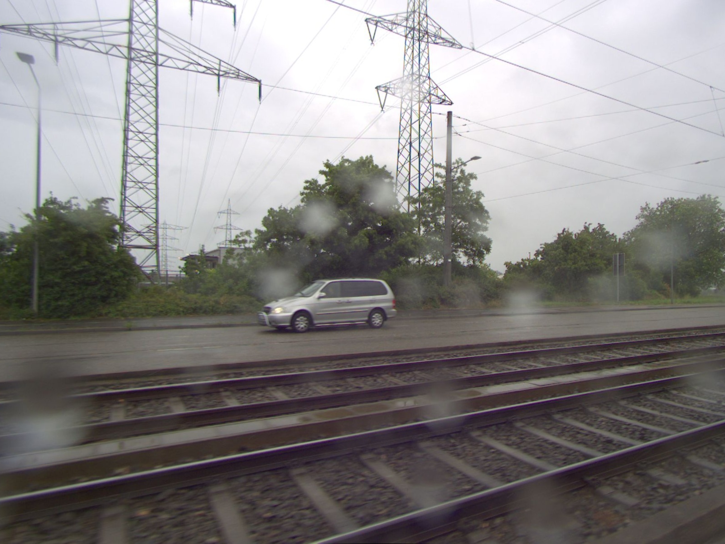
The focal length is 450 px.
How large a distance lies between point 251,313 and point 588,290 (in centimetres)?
2691

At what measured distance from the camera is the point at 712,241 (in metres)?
66.9

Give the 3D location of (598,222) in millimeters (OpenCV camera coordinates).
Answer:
(27718, -5609, 51169)

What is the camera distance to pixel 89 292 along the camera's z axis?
1789 centimetres

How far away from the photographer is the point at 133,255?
65.0 feet

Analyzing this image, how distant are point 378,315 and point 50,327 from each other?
34.9 ft

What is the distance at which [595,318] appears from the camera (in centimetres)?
1772

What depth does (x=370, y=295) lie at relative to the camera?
15784mm

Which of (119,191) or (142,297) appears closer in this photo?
(142,297)

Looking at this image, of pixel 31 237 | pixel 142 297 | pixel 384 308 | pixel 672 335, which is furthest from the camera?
pixel 142 297

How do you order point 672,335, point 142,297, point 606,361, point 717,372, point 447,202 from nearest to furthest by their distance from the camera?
point 717,372
point 606,361
point 672,335
point 142,297
point 447,202

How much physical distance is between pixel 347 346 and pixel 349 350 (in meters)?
1.40

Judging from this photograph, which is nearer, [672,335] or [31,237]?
[672,335]

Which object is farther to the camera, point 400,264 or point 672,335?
point 400,264

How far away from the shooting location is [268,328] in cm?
1438

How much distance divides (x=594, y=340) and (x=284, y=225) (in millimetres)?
14958

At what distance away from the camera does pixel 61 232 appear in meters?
17.0

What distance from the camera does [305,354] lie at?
8.17m

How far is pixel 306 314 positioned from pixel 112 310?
9083 millimetres

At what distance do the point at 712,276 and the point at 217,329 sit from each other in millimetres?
75426

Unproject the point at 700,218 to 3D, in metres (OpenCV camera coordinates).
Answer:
(51.01, -7.74, 65.21)

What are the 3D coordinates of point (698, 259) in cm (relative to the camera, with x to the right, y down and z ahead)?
(5144, -192, 6599)

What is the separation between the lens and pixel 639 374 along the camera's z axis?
7.37 m
